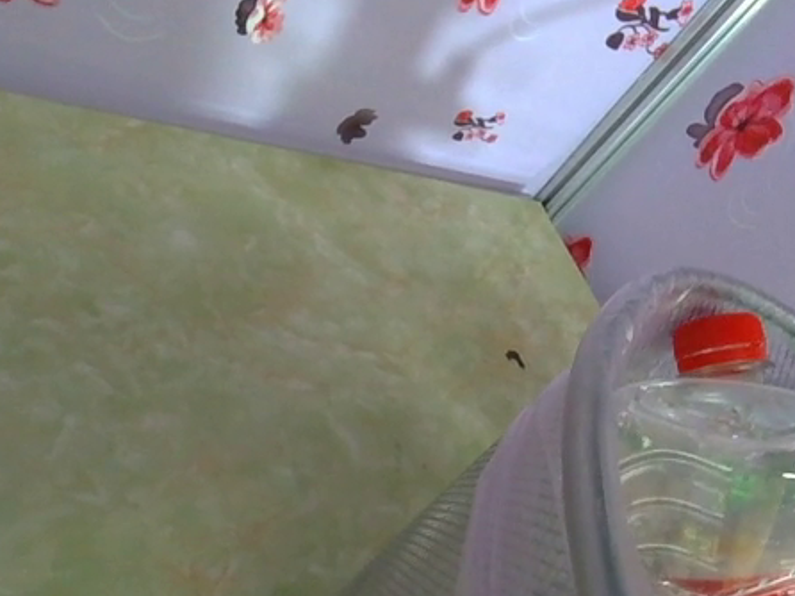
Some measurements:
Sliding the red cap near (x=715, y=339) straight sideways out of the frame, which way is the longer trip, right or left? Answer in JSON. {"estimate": "left"}
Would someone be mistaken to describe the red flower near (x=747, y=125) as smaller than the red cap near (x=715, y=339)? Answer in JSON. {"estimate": "yes"}
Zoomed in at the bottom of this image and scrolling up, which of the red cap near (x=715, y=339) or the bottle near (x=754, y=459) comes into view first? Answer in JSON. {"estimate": "the bottle"}
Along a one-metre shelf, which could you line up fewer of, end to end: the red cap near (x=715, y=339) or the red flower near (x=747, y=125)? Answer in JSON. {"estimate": "the red flower"}
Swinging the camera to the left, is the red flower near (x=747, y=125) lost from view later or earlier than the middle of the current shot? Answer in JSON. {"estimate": "earlier"}
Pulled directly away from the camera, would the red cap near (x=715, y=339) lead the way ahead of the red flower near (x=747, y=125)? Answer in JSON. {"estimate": "no"}
